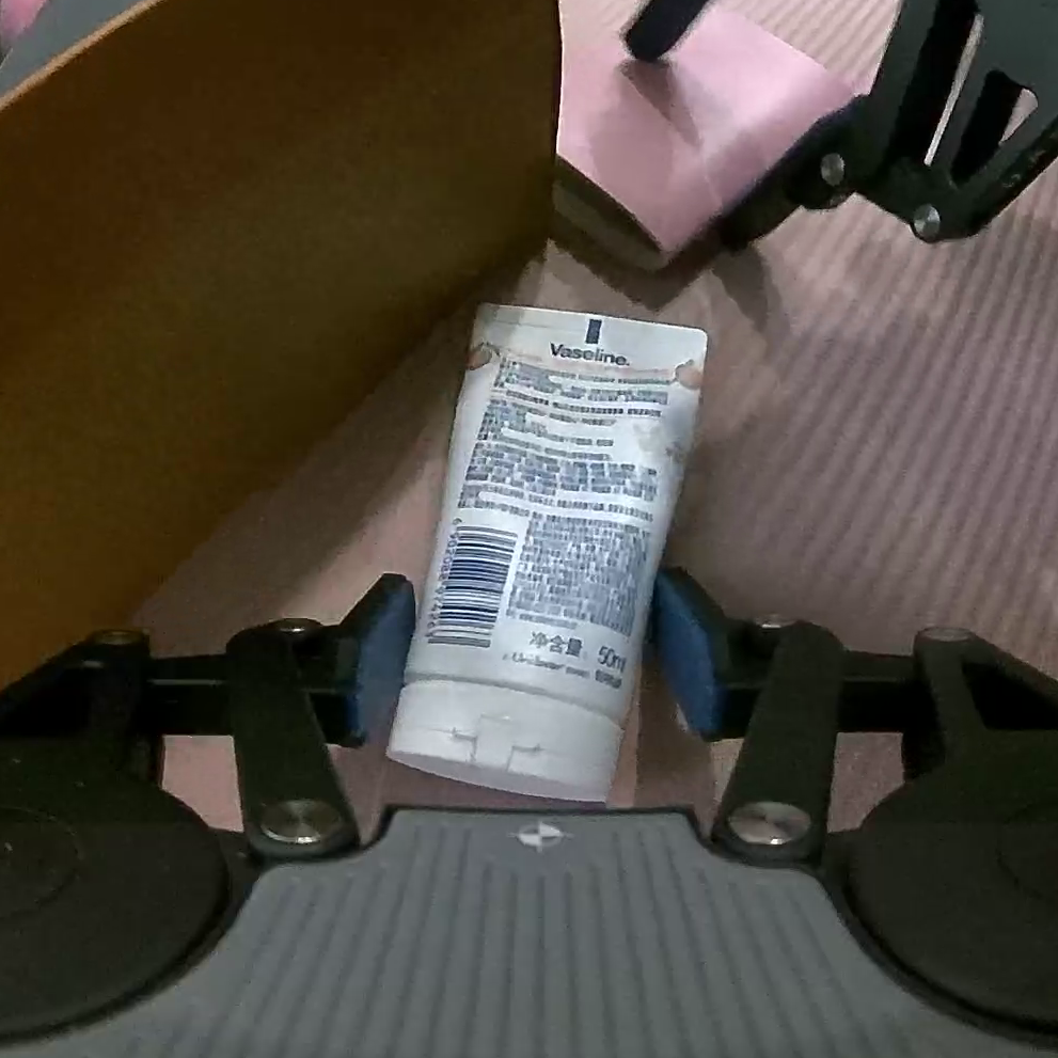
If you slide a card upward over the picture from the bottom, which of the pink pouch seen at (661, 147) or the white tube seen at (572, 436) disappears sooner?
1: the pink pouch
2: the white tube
2
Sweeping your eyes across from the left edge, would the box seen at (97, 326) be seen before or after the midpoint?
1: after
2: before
2
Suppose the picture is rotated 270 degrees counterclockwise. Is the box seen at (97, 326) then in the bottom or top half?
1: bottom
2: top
2
